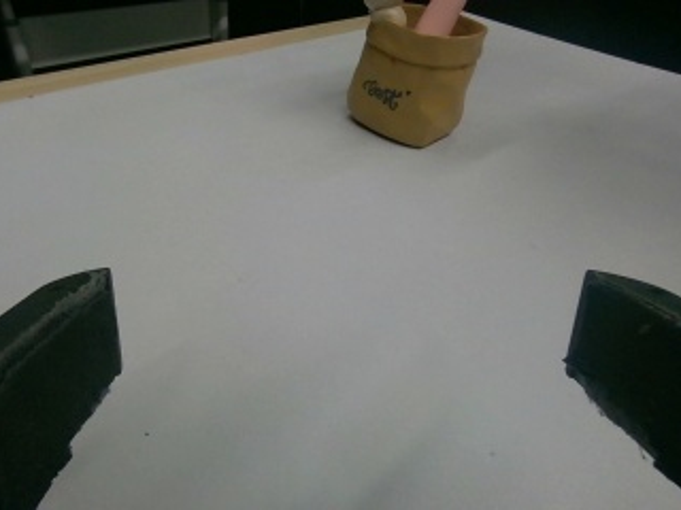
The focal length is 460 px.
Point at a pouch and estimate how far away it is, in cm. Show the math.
Position in the image: (416, 90)
Edges: (359, 58), (465, 89)
Apparent size = √((465 − 359)² + (89 − 58)²) = 110 px
True size ≈ 7.7 cm
Depth = focal length × true size / apparent size = 460 × 7.7 / 110 = 32.2 cm
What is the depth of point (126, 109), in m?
0.343
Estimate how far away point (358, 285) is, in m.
0.223
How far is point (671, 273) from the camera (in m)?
0.253
